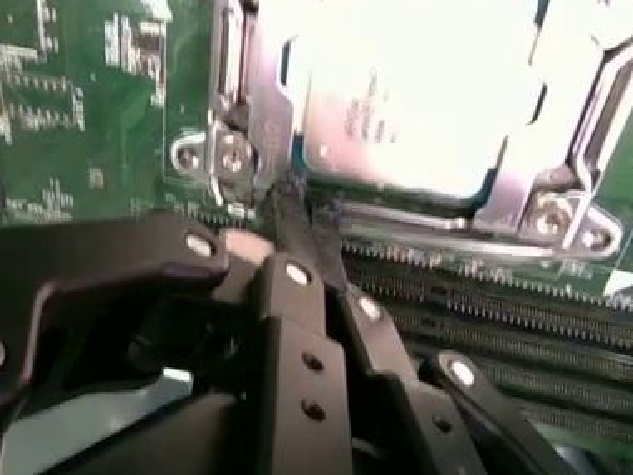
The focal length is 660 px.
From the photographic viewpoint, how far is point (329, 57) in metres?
0.134

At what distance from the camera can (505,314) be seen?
0.536ft

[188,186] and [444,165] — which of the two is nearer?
[444,165]

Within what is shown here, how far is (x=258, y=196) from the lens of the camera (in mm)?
155

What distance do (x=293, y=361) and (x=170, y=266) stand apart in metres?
0.026

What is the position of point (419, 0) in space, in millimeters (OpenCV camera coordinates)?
(19, -43, 126)

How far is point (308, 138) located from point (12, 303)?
0.081 meters

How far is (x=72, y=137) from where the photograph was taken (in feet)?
0.531

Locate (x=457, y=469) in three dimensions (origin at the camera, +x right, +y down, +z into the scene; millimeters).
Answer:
(18, 30, 85)

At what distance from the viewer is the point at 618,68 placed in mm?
129

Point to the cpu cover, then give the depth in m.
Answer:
(545,201), 0.143 m

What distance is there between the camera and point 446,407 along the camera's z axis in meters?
0.100

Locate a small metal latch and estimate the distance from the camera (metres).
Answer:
(231,156), 0.151 metres

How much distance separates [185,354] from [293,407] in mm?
33

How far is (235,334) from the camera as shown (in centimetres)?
11.0

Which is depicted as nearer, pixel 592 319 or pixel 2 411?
pixel 2 411

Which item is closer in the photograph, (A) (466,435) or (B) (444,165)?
(A) (466,435)

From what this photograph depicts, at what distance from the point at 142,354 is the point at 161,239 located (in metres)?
0.019

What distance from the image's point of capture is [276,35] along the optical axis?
135 millimetres
